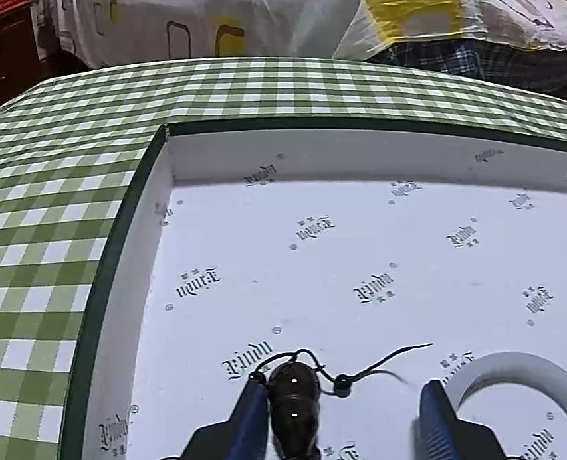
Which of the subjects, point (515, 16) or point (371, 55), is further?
point (515, 16)

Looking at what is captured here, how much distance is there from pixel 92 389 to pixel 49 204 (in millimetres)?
148

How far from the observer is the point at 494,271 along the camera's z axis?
170mm

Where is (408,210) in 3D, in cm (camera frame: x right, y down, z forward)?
(6.2, -1.1, 20.0)

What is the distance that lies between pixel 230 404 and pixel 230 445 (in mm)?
43

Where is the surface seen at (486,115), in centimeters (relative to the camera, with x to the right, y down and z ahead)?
(18.2, -11.2, 33.7)

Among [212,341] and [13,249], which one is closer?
[212,341]

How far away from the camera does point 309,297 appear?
0.159 m

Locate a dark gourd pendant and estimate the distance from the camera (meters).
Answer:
(295, 407), 0.111 meters

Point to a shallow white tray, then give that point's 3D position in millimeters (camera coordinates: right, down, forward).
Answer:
(212, 174), at (-38, -30, 216)

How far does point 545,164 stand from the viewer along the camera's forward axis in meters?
0.212

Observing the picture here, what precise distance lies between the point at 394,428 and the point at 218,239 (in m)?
0.110

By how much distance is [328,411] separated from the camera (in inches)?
4.87

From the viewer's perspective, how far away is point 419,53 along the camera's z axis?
0.503 meters

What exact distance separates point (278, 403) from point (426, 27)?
1.759 feet

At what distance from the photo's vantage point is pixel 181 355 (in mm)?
140

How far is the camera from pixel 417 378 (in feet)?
0.432

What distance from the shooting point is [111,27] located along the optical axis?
3.185 feet

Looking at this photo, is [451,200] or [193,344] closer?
[193,344]
